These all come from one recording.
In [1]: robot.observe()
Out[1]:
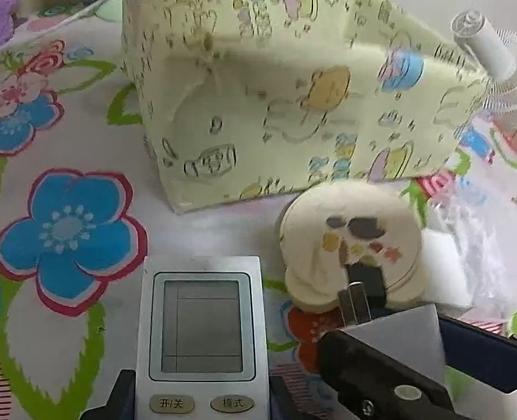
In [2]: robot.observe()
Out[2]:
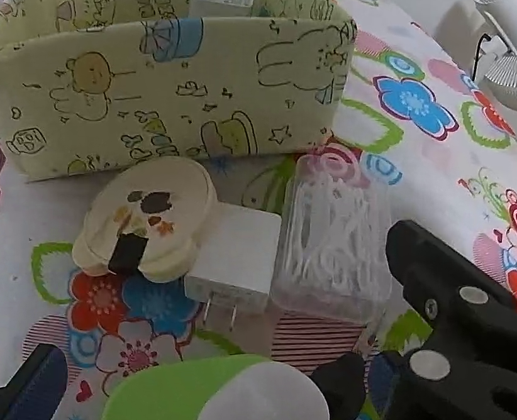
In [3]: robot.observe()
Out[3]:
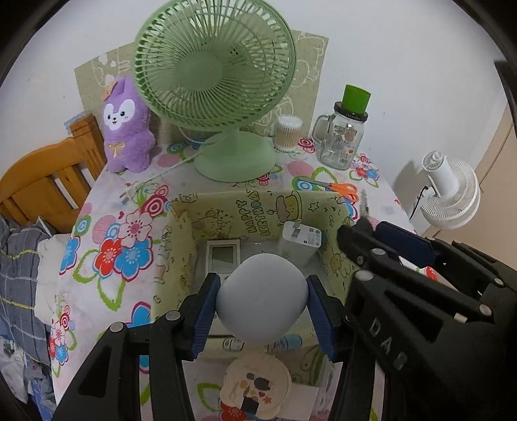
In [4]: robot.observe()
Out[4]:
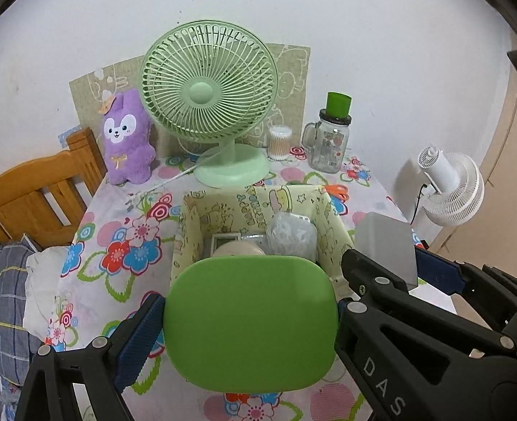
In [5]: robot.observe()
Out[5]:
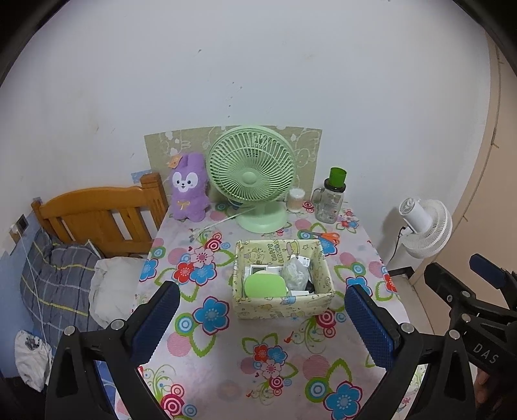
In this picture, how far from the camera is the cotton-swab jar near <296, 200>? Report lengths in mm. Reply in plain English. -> Looks like 668 mm.
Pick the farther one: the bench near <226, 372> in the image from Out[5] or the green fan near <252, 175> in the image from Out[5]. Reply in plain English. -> Farther: the green fan
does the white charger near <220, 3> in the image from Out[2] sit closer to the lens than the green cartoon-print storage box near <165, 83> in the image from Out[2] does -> no
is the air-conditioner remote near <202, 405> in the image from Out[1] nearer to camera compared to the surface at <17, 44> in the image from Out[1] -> yes
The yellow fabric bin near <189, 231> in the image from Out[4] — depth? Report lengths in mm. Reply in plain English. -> That's 266 mm.
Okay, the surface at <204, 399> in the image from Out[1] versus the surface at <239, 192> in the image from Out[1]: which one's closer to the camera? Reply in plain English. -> The surface at <204, 399> in the image from Out[1], it seems.
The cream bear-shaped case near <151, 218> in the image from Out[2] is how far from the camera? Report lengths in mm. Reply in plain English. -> Close to 185 mm.
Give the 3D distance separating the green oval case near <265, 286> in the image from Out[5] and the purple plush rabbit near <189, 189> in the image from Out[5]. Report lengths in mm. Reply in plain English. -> 381 mm or so.
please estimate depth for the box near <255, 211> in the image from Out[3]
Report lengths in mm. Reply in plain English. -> Maybe 227 mm.
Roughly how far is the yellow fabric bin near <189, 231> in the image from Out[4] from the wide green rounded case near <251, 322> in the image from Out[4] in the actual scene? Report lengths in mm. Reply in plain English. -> Somewhere around 191 mm.
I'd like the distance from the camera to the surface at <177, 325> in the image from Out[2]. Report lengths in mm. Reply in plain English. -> Its depth is about 179 mm.
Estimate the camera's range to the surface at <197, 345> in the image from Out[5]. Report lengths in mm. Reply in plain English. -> Somewhere near 351 mm.
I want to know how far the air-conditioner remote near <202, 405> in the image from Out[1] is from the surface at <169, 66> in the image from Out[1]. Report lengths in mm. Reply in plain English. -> I'd say 114 mm.
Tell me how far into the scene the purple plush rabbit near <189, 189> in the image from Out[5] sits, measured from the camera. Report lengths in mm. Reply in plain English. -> The purple plush rabbit near <189, 189> in the image from Out[5] sits about 591 mm away.
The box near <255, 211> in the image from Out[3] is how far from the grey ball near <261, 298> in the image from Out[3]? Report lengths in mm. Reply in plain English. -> I'd say 139 mm.
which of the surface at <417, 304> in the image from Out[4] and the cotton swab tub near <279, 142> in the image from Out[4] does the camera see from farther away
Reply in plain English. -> Probably the cotton swab tub near <279, 142> in the image from Out[4].
